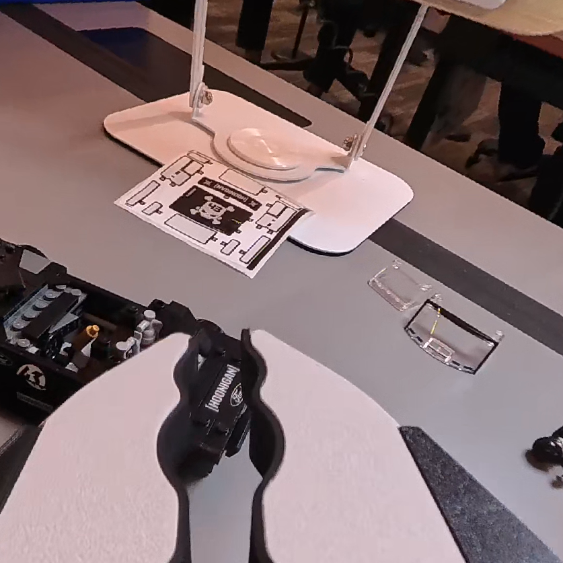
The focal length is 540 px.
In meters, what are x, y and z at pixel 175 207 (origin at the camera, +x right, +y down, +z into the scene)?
(-0.074, -0.046, 0.372)

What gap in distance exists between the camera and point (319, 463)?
85 mm

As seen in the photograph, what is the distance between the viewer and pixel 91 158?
39.9cm

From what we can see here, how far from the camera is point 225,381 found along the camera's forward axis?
0.224 meters

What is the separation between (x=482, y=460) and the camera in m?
0.269

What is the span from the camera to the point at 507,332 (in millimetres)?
368

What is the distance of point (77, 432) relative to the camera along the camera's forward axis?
0.288 ft

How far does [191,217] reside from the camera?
368mm

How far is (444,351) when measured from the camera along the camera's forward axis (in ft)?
1.079

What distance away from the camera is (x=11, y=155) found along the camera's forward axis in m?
0.371
